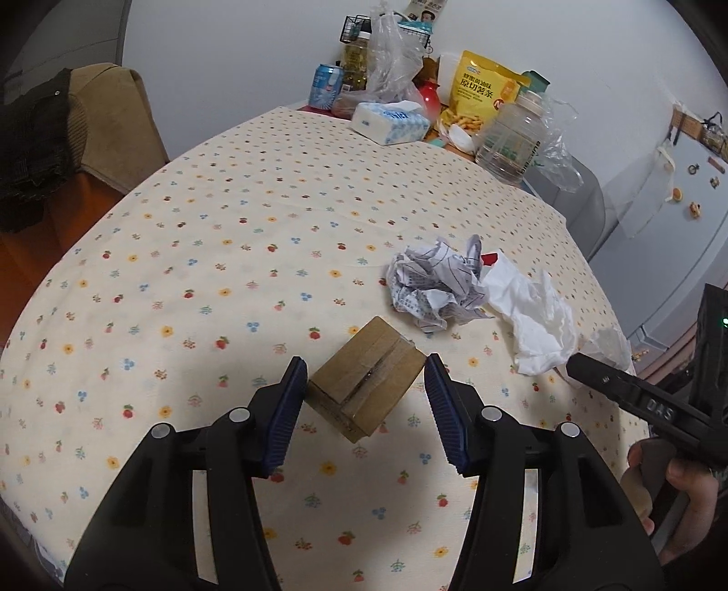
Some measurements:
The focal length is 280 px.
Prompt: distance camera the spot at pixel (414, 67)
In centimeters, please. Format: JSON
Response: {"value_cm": 48.5}

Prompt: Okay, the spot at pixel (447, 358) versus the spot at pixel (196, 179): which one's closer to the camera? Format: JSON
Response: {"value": "spot at pixel (447, 358)"}

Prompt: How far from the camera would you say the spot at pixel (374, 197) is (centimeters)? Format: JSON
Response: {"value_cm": 30.4}

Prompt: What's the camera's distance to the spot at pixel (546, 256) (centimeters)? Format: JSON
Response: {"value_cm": 35.1}

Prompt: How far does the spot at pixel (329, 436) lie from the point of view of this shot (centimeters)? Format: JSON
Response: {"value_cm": 13.0}

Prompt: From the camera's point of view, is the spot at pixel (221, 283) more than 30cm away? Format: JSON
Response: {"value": false}

